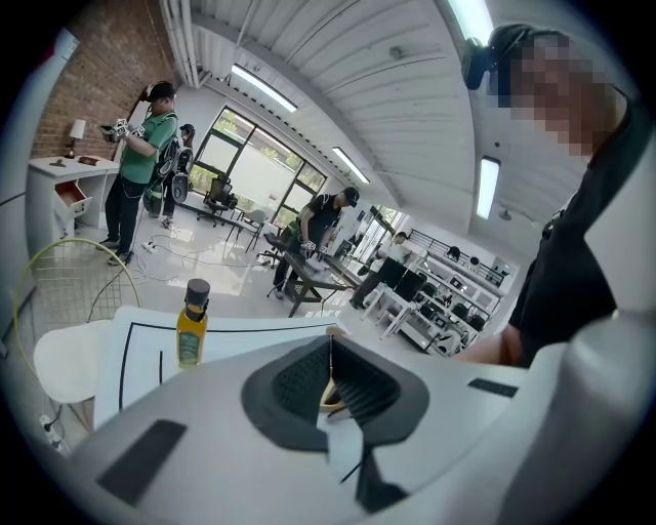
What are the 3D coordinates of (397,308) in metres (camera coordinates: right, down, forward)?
(1.358, 0.929, 2.904)

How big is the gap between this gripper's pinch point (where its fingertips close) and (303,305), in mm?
2215

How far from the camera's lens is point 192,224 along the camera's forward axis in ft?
7.703

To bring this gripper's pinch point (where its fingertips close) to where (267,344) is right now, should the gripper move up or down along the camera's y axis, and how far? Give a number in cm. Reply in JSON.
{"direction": "down", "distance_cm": 17.8}

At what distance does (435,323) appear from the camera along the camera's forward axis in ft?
8.594

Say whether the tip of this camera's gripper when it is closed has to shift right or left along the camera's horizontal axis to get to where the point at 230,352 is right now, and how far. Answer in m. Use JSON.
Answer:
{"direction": "left", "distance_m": 0.246}

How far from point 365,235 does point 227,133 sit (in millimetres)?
4494

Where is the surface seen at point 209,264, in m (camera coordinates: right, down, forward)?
(-1.631, 0.028, 1.805)

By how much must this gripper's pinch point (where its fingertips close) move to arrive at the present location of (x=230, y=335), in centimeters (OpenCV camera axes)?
(-26.7, 13.9, 23.1)

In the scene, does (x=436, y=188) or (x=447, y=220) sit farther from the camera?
(x=447, y=220)

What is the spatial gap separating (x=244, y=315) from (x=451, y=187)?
132.59 inches

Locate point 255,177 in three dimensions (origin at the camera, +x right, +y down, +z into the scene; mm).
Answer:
(-1898, -2168, 3490)

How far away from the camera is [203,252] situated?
1.912 metres

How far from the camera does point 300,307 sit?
7.000 ft

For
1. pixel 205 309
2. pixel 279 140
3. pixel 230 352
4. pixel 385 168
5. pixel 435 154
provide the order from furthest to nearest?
1. pixel 279 140
2. pixel 385 168
3. pixel 435 154
4. pixel 230 352
5. pixel 205 309

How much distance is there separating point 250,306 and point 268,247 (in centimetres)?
204.7

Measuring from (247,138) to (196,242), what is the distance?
2785mm

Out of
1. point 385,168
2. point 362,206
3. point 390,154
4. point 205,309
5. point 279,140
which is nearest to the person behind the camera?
point 205,309

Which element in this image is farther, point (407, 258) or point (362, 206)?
point (362, 206)

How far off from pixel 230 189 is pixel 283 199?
1460mm

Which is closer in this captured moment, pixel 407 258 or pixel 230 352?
pixel 230 352

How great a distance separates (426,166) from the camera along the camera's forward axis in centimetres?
204.4

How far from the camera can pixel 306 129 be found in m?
2.851

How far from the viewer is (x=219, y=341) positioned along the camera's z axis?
12.13 inches

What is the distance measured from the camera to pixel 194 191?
280.7 centimetres

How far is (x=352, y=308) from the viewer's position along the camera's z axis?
2957 mm

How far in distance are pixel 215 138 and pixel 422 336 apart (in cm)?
654.3
